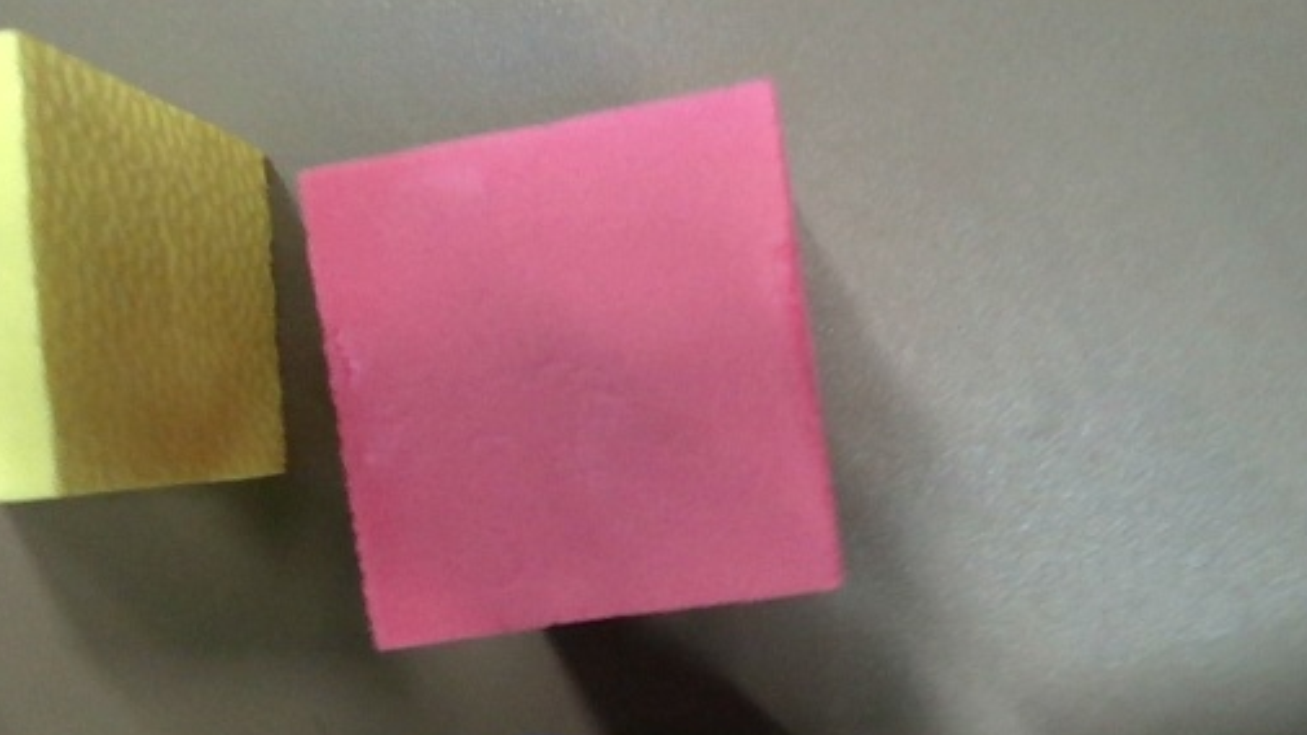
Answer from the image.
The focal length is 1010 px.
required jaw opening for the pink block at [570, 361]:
0.057m.
